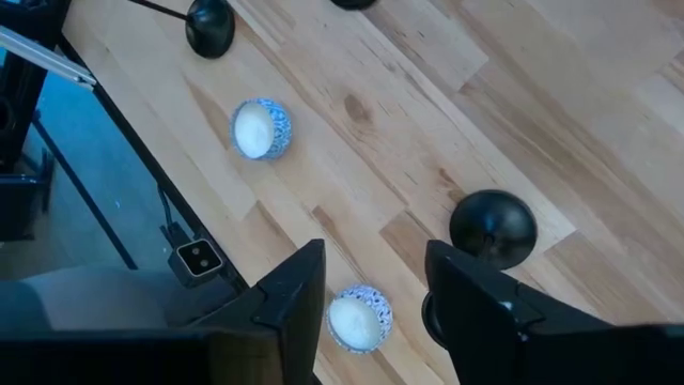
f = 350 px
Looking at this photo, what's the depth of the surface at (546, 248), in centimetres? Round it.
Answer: Around 28 centimetres
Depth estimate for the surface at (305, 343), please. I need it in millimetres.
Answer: Around 77 millimetres
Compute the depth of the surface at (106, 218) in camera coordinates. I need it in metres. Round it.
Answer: Around 2.11 metres
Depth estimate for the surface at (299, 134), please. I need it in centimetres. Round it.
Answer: Around 36 centimetres
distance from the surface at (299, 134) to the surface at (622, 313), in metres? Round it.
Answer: Around 0.32 metres
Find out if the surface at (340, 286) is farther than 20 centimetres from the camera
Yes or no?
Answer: Yes
